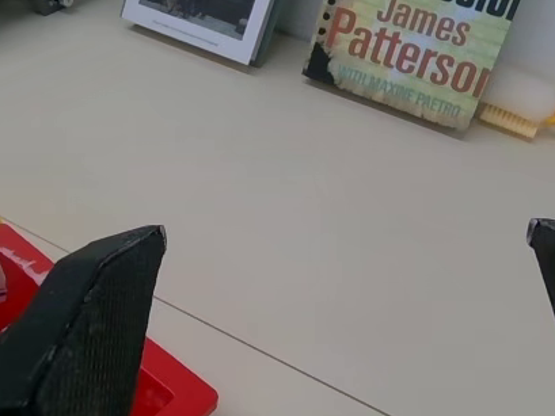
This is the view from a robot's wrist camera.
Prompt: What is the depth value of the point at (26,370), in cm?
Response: 6.2 cm

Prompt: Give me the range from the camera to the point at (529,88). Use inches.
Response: 21.6 in

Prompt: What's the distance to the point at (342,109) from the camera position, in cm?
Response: 54.0 cm

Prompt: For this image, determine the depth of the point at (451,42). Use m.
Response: 0.512 m

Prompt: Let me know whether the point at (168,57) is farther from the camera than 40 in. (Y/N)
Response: N

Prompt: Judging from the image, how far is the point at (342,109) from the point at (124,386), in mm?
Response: 478 mm

